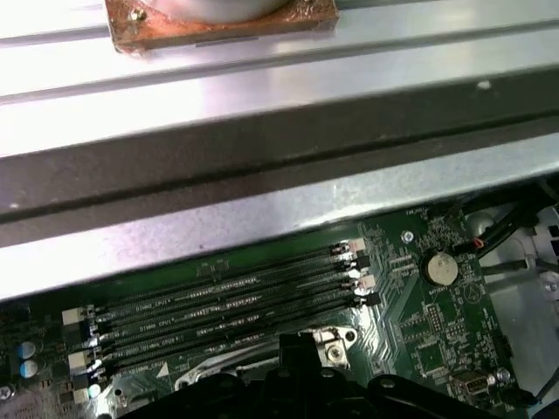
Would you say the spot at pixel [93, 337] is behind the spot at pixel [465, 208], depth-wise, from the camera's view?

no

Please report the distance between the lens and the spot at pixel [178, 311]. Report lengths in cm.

18.5

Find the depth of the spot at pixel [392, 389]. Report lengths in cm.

10.2

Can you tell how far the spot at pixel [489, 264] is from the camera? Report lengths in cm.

23.7

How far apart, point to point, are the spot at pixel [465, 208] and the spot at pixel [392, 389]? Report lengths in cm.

17.9

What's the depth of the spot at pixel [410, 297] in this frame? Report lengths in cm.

20.8

